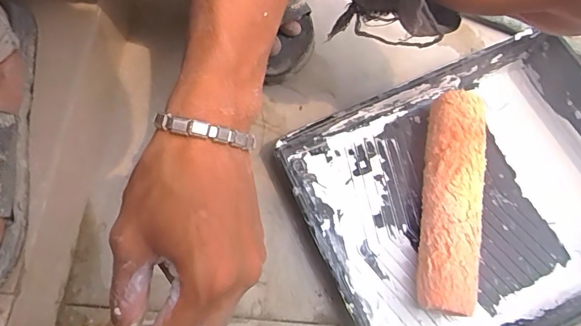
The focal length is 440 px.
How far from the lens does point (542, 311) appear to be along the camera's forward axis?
1.501 feet

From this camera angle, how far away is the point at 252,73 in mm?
246

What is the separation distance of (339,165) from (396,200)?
72mm

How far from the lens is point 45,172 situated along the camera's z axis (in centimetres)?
38.8

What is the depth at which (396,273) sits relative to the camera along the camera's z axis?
0.46m

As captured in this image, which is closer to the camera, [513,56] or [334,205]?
[334,205]

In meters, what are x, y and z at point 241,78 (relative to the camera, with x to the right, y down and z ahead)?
(-0.027, -0.047, 0.242)

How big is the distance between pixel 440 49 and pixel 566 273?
1.006ft

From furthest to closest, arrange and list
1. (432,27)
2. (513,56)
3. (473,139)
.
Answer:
1. (513,56)
2. (473,139)
3. (432,27)

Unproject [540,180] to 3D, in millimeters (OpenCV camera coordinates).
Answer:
(285, 19, 517)

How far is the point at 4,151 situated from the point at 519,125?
556 mm

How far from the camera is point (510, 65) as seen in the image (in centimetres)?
57.4

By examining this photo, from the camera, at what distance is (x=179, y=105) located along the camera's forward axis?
0.23 m

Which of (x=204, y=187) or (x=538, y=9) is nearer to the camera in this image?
(x=204, y=187)

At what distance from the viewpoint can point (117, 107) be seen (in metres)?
0.51

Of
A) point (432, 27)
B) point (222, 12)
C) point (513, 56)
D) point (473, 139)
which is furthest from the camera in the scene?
point (513, 56)

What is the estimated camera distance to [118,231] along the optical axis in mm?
231

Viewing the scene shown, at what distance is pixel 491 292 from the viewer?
0.46 m

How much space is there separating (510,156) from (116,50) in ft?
1.62

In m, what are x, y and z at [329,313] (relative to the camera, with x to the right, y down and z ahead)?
(0.040, 0.154, 0.460)

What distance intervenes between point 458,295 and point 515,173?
187mm

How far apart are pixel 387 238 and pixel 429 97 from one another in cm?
17.9

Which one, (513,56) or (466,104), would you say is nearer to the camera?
(466,104)
